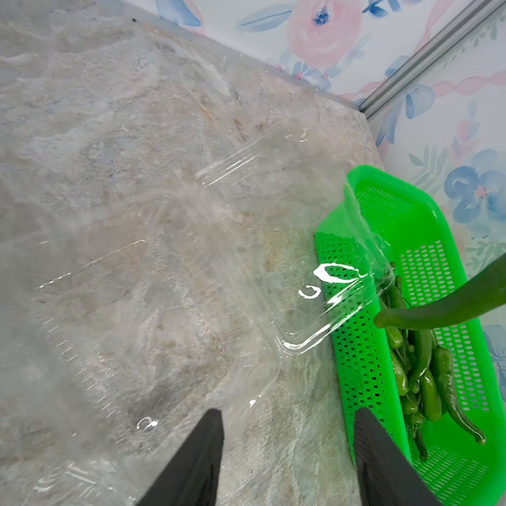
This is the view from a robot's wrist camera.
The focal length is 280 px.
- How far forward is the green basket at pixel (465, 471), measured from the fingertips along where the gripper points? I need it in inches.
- About 5.5 inches
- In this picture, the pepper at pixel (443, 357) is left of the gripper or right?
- Right
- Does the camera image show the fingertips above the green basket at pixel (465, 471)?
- Yes
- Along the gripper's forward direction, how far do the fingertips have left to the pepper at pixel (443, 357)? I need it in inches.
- About 7.3 inches
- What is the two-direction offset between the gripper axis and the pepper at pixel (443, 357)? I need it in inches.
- 7.2 inches to the right, 6.3 inches down
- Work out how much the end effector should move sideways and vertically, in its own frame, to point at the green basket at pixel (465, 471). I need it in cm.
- 22.2 centimeters to the right, 29.7 centimeters down
